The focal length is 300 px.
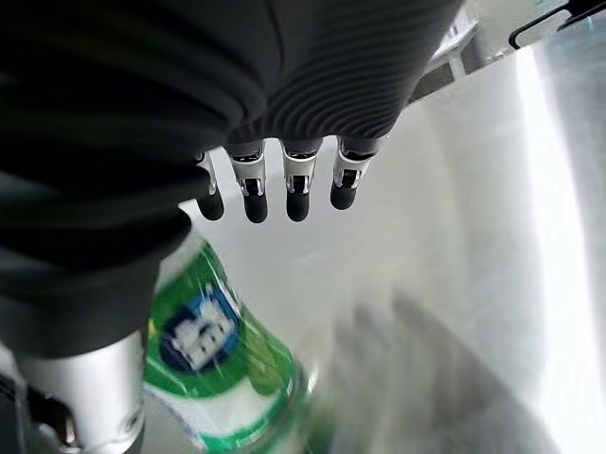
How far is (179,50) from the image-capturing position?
0.042 meters

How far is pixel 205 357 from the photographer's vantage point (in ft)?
0.347

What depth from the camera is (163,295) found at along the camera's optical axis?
0.332ft

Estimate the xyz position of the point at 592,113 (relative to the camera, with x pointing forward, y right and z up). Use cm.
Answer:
(20.1, 21.0, 8.9)

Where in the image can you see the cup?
[222,378]

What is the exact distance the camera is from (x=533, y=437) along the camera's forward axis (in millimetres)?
91

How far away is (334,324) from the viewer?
0.178 metres

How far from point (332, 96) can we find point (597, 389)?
117mm

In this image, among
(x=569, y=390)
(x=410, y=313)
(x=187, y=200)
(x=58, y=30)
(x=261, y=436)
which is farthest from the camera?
(x=410, y=313)

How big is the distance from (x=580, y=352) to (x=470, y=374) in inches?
1.39

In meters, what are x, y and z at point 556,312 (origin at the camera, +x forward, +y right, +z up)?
(0.113, 0.102, -0.027)

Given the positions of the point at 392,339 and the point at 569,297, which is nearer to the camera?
the point at 569,297

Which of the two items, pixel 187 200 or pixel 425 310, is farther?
pixel 425 310

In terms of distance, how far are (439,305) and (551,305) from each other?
4.2 cm

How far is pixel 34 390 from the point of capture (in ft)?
0.190

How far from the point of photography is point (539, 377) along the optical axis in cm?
10.1

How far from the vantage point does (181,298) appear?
103mm

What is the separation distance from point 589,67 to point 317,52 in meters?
0.352
